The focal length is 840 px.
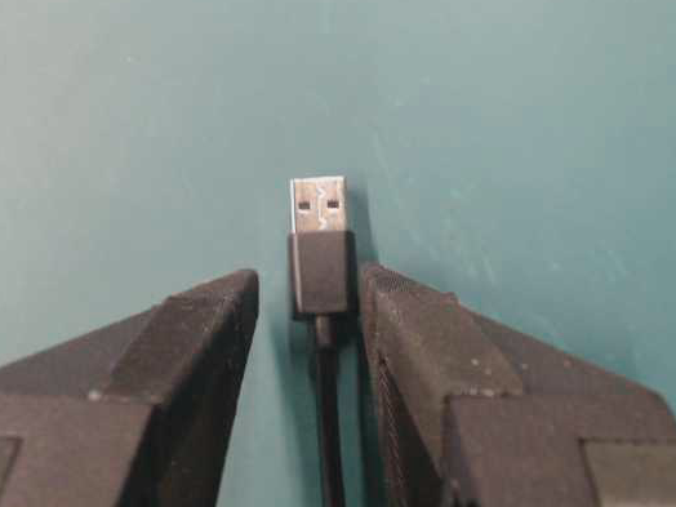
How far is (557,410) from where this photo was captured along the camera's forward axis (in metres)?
0.08

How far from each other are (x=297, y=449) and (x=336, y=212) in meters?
0.05

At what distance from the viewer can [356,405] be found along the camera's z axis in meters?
0.16

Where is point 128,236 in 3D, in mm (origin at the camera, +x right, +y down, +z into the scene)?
(-45, -4, 178)

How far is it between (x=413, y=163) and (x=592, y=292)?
4.4 centimetres

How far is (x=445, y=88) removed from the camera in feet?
0.58

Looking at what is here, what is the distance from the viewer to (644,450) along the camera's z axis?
0.252 feet

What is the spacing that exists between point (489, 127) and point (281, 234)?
4.7 centimetres

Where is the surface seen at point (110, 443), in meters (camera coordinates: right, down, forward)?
(-0.020, 0.017, 0.074)

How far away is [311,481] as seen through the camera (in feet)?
0.51

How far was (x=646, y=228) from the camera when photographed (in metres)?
0.16

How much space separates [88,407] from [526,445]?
4.1 centimetres

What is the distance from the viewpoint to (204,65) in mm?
190

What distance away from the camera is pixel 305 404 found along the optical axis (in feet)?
0.52

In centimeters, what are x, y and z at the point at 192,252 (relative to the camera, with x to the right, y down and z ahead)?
(-3.0, 0.0, 17.4)

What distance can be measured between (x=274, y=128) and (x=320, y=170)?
15mm

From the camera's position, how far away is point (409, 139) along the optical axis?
0.17 meters
